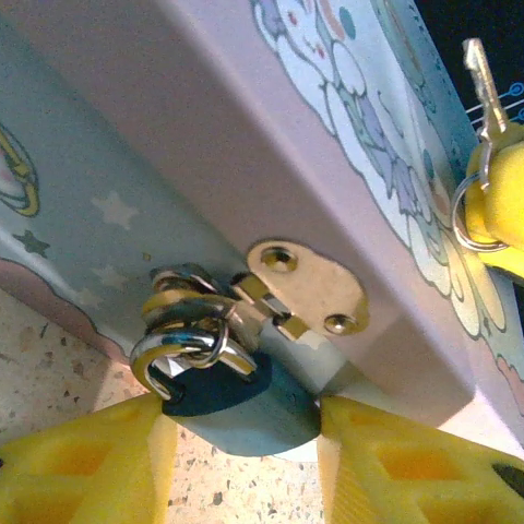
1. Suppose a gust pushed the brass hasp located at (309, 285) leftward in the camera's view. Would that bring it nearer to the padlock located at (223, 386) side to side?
Yes
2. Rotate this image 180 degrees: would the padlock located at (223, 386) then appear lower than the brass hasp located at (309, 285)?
No
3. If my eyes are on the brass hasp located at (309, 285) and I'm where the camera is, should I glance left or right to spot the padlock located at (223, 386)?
Left
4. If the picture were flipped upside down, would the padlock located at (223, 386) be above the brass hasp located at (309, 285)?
Yes
